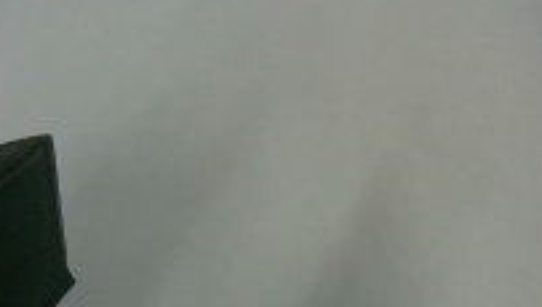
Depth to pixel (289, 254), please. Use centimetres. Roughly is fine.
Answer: 20 cm
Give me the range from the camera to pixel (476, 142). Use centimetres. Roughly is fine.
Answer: 22 cm
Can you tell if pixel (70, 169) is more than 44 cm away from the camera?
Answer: no
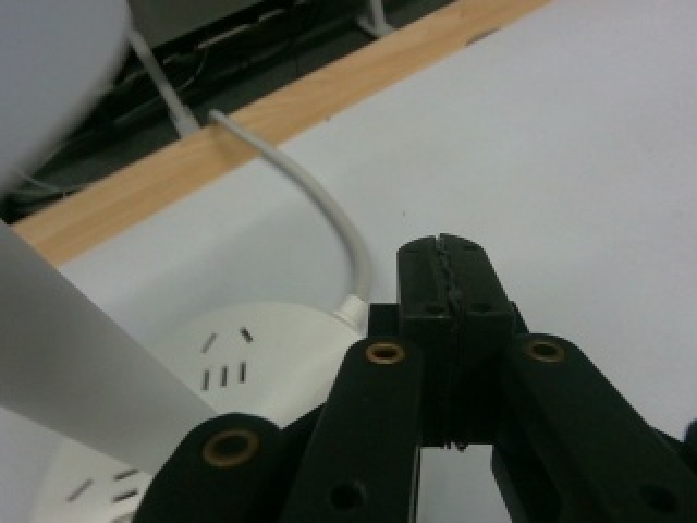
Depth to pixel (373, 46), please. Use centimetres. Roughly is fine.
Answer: 37 cm
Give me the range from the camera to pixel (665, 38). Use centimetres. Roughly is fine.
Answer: 27 cm
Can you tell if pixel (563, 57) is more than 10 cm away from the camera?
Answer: yes
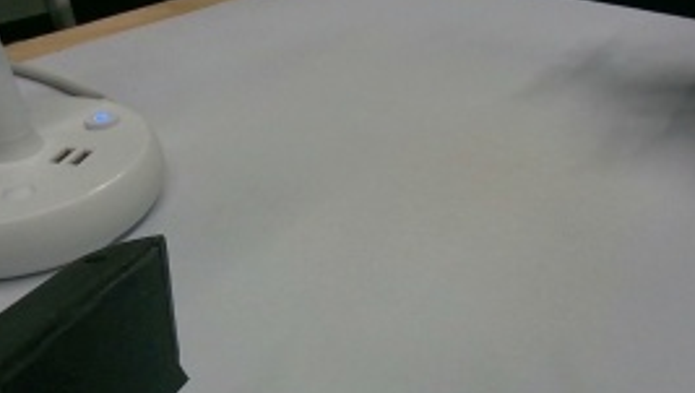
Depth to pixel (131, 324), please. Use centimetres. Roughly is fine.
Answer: 8 cm
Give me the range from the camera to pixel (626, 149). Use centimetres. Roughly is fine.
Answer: 32 cm
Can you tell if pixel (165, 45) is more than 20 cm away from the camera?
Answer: yes
